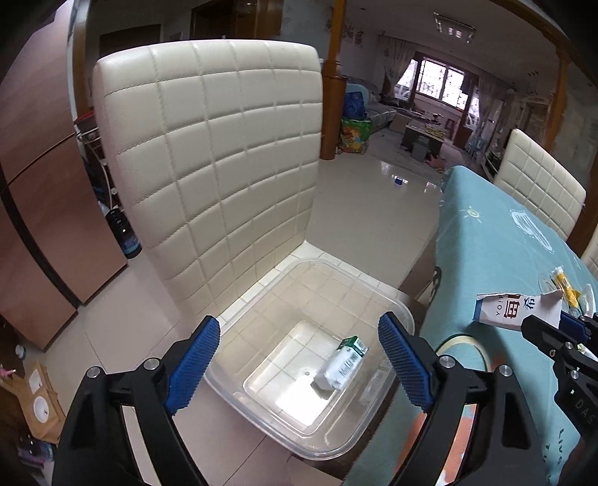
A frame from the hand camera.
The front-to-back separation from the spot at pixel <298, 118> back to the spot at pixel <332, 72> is 121 cm.
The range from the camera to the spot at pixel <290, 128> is 36 cm.
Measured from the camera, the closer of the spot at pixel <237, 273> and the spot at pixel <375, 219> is the spot at pixel <237, 273>.
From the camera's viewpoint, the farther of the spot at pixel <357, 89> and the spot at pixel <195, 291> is the spot at pixel <357, 89>.
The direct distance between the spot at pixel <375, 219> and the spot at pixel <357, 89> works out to 175 cm.
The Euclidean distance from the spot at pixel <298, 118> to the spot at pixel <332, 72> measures 187 cm.
